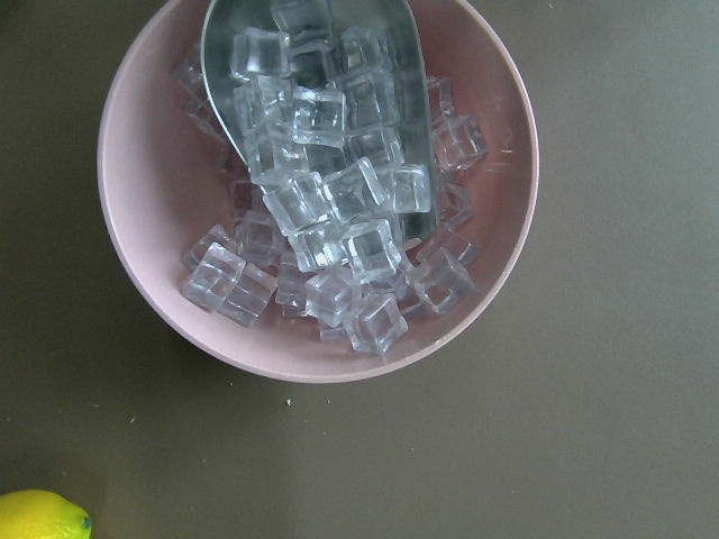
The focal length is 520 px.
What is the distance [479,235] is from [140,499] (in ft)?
0.871

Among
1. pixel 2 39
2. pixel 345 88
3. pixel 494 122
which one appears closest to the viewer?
pixel 345 88

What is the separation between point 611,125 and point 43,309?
0.383m

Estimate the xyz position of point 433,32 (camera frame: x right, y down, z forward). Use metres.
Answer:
(0.036, -0.119, 0.262)

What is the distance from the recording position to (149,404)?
329mm

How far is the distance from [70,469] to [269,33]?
11.36 inches

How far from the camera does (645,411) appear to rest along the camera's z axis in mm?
338

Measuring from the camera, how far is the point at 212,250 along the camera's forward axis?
265 mm

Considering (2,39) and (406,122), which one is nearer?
(406,122)

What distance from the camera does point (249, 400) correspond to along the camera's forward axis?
331 mm

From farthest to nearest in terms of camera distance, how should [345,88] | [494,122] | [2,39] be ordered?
[2,39]
[494,122]
[345,88]

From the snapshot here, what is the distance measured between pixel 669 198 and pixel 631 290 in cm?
6.5

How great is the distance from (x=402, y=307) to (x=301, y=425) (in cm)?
11.8

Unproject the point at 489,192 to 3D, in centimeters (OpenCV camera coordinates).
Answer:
(6.9, -4.1, 28.1)

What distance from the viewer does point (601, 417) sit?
337mm

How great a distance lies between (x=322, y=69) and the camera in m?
0.250

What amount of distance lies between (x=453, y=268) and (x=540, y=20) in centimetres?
19.5

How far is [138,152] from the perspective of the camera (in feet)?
0.834

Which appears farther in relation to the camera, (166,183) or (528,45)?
(528,45)

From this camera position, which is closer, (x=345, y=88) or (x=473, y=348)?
(x=345, y=88)

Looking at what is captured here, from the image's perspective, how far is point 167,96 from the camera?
0.866ft

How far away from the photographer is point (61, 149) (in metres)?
0.328

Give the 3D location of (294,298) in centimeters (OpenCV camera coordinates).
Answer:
(-3.6, 1.6, 27.9)
